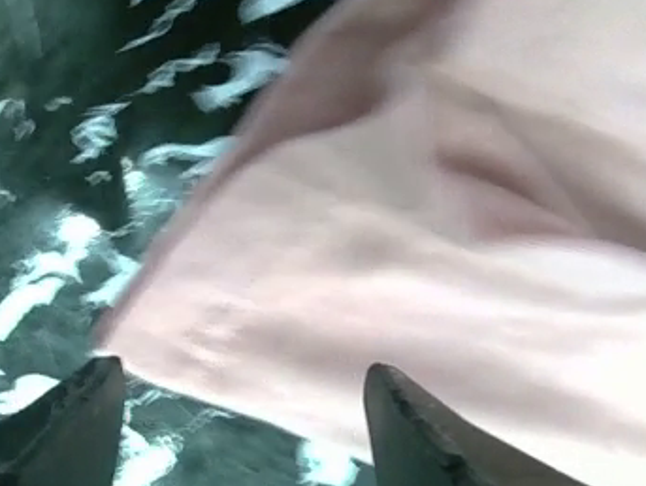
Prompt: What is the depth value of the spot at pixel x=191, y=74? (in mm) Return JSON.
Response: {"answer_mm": 145}

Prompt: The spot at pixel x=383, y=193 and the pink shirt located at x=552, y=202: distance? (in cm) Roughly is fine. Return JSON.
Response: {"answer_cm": 4}

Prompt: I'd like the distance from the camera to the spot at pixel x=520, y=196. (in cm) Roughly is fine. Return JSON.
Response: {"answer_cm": 18}

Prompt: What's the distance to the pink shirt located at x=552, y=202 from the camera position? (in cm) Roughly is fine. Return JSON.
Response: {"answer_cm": 18}

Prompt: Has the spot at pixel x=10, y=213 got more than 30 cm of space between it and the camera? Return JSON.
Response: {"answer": false}

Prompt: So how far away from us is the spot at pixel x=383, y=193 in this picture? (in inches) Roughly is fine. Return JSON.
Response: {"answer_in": 7}

